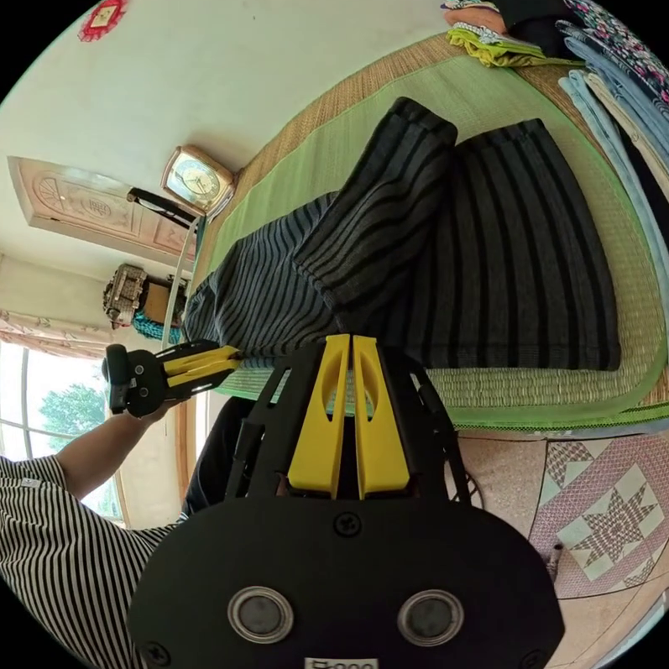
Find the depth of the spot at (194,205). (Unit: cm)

82.5

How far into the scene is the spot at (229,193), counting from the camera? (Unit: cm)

72.1

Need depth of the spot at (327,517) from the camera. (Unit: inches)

1.7

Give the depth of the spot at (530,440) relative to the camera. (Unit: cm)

46.1

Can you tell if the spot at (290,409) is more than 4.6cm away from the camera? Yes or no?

yes

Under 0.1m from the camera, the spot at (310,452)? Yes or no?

yes

